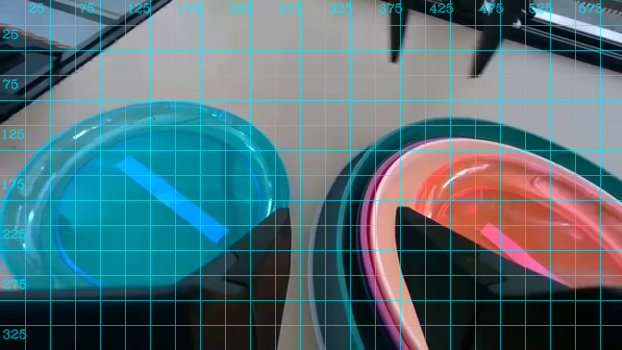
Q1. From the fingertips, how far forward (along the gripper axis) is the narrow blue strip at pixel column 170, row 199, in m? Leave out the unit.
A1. 0.087

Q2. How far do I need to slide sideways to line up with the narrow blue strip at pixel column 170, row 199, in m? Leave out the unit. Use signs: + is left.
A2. +0.102

